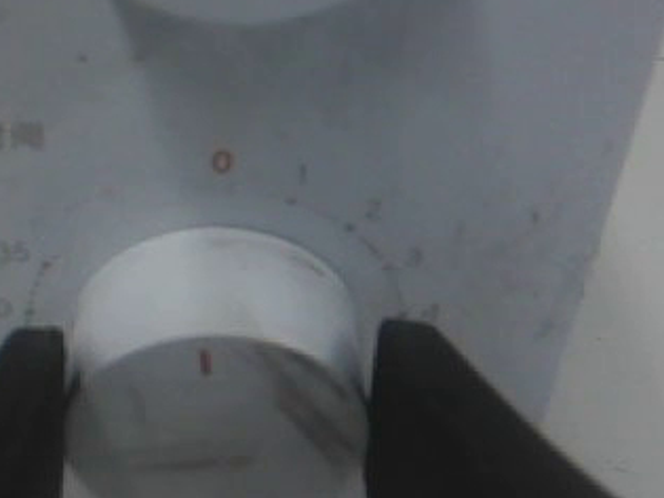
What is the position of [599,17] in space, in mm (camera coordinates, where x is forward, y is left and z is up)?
(114, -28, 25)

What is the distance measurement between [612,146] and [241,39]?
0.04m

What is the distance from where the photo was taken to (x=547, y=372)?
0.492 ft

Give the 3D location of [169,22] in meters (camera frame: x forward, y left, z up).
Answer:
(0.107, 0.017, 0.024)

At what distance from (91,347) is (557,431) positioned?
0.18 meters

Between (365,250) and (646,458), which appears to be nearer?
(365,250)

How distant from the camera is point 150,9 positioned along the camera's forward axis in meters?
0.11

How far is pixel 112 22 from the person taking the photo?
0.351 ft

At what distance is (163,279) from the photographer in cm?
12.2

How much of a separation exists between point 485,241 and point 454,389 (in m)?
0.03

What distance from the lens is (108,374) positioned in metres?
0.12

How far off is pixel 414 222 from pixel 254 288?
2.2 centimetres

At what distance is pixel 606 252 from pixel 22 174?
247 millimetres

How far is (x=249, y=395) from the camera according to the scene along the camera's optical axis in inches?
4.82

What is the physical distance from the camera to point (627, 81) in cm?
12.0

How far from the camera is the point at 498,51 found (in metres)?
0.12

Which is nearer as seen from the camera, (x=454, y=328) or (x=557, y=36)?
(x=557, y=36)

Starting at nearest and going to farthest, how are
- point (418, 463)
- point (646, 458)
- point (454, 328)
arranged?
point (418, 463) < point (454, 328) < point (646, 458)

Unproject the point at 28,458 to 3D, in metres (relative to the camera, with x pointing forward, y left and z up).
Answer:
(0.095, 0.027, -0.019)

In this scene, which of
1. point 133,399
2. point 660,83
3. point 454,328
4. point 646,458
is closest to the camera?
point 133,399

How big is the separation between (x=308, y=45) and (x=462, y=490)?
0.05 m

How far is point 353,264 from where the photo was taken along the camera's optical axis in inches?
5.22

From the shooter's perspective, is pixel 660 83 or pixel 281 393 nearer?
pixel 281 393
